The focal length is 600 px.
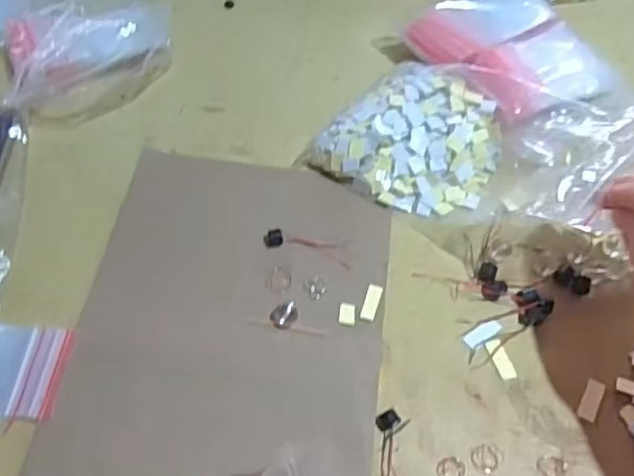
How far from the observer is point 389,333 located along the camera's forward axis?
1.340ft

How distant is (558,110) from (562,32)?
99mm

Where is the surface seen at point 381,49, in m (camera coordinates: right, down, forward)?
(0.058, -0.173, 0.573)

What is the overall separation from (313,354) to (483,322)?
0.12 metres

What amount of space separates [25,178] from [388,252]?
0.29 meters

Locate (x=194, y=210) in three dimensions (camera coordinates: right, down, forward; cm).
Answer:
(-9.5, -2.1, 46.0)

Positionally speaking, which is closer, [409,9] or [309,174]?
[309,174]

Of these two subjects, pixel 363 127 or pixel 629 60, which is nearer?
pixel 363 127

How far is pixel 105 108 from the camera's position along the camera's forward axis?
51.5cm

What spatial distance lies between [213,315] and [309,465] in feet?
0.39

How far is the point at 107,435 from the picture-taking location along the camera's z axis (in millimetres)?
354

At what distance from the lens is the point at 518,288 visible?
437 millimetres

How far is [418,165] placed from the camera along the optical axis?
0.47m

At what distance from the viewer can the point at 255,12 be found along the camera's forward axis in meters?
0.59

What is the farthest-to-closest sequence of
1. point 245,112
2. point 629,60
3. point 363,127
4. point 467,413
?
point 629,60 > point 245,112 > point 363,127 > point 467,413

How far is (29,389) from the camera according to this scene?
0.37 metres

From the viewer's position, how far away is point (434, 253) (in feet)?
1.47

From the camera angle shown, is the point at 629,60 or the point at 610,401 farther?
the point at 629,60

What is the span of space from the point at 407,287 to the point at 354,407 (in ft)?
0.32

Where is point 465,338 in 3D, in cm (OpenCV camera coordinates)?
(9.9, 6.8, 41.0)

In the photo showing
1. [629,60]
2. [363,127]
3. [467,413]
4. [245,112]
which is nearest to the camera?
[467,413]

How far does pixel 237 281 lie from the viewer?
1.397 feet

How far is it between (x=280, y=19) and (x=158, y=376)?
14.29 inches
